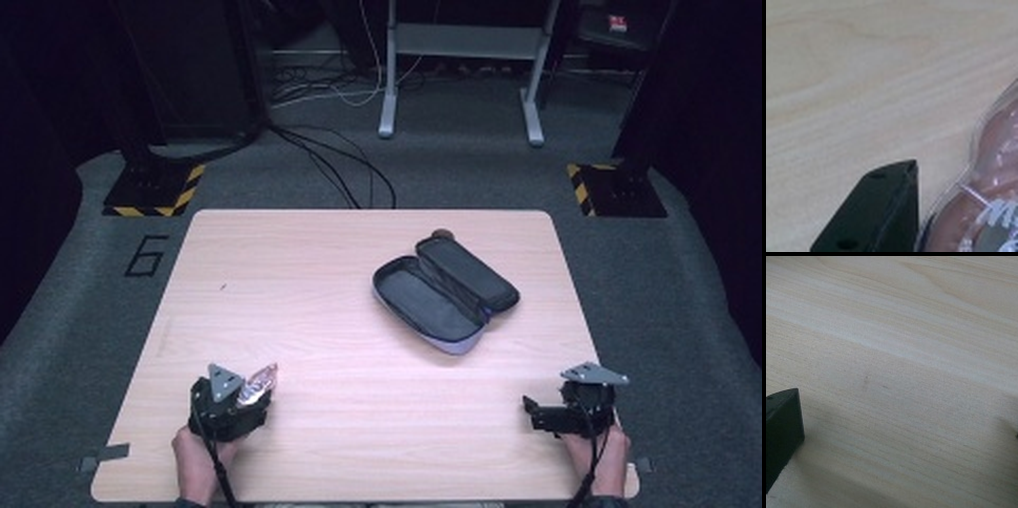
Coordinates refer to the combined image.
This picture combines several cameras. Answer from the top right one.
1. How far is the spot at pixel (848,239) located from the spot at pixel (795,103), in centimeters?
Straight line: 8.3 centimeters.
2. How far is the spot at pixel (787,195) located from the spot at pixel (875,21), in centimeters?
Straight line: 6.1 centimeters.
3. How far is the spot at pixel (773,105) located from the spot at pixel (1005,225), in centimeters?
Straight line: 9.0 centimeters.
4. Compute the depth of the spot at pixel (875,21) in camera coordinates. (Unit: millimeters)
It's about 163 millimeters away.
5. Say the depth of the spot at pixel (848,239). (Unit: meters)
Estimated at 0.074 meters.
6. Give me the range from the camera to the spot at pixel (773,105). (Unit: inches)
Roughly 6.0 inches from the viewpoint.
